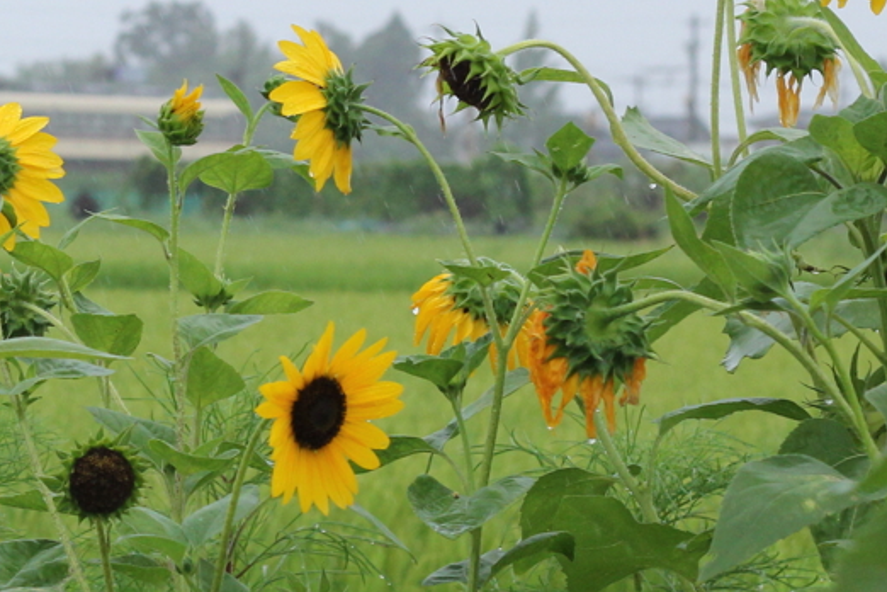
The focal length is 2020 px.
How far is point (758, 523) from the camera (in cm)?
120.9
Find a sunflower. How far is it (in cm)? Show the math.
Location: (328, 419)
Edges: (301, 512), (362, 330)
Span in pixels = sqrt((362 - 301)**2 + (512 - 330)**2) = 192 px
True span ~ 14.2 cm
Depth = focal length * true span / span in pixels = 2020 * 14.2 / 192 = 149.4 cm
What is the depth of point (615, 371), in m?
1.393
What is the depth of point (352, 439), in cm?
150.8
